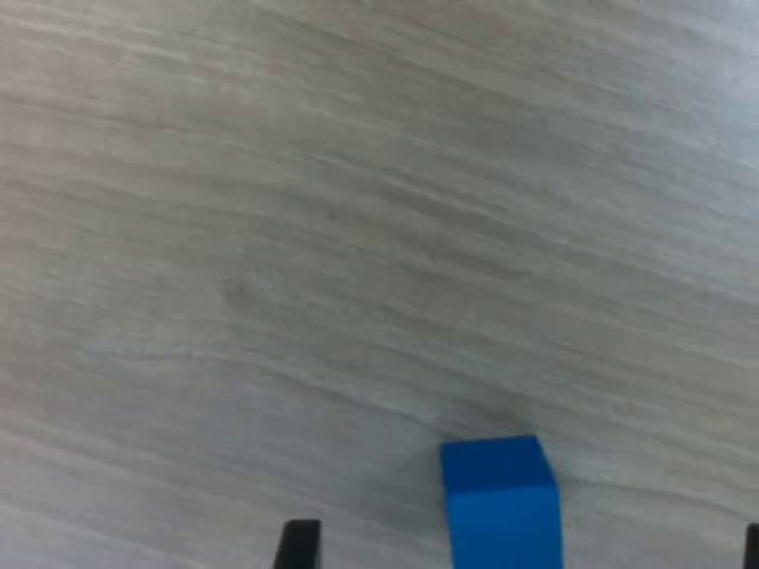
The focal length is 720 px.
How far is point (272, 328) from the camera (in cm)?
18.0
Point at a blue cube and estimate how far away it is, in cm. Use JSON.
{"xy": [502, 488], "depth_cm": 16.4}
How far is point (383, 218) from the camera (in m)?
0.17
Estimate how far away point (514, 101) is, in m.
0.17
